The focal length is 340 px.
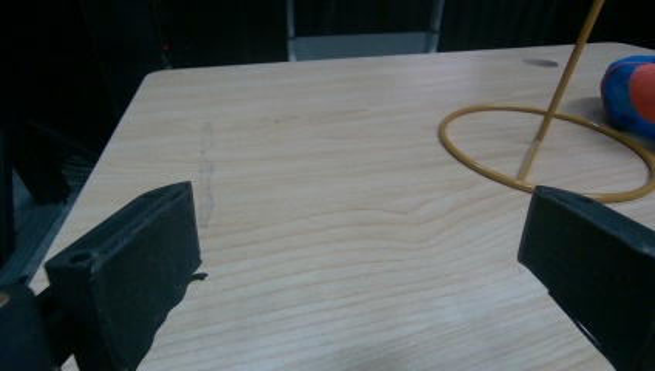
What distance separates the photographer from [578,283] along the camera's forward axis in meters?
0.07

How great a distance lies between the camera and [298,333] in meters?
0.14

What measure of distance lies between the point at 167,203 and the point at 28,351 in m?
0.04

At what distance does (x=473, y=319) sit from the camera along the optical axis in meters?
0.14

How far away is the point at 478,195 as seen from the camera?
8.72 inches

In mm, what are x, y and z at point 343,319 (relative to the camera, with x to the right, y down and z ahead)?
(8, 58, 145)

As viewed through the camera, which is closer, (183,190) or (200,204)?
(183,190)

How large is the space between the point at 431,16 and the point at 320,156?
5.713 feet

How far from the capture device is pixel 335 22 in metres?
1.80

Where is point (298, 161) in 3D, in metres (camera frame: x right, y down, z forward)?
(-0.021, -0.018, 0.255)

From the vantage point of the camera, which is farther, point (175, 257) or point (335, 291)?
point (335, 291)

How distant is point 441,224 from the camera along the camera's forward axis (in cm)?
19.7

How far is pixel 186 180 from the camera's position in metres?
0.23

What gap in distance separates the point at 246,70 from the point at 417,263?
15.00 inches

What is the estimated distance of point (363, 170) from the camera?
246 millimetres

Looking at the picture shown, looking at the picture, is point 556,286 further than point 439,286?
No

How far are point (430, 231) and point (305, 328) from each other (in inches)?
3.61
